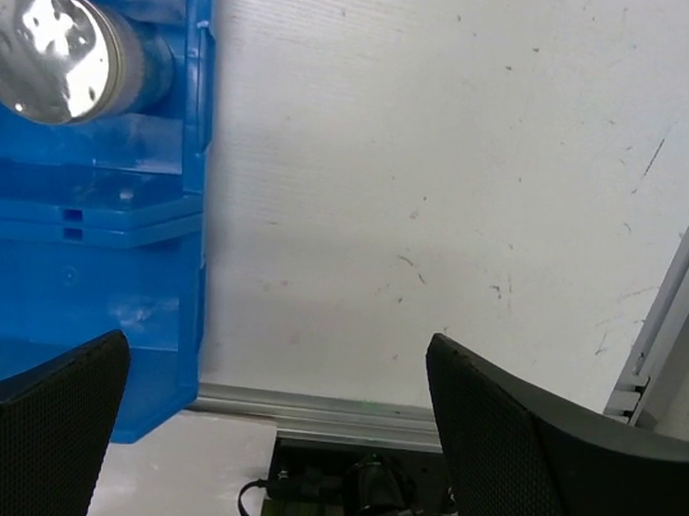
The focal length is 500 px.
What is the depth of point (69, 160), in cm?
37.0
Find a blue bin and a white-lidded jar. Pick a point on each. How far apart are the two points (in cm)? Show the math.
Blue bin: pixel (39, 238), depth ~ 28.2 cm
White-lidded jar: pixel (62, 59), depth ~ 21.0 cm
Difference in the image plane ~ 8.3 cm
Depth difference = 28.2 - 21.0 = 7.2 cm
Total distance = sqrt(difference in the image plane**2 + depth difference**2) = sqrt(8.3**2 + 7.2**2) = 11.0 cm
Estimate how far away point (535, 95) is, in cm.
37.1
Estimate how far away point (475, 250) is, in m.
0.417
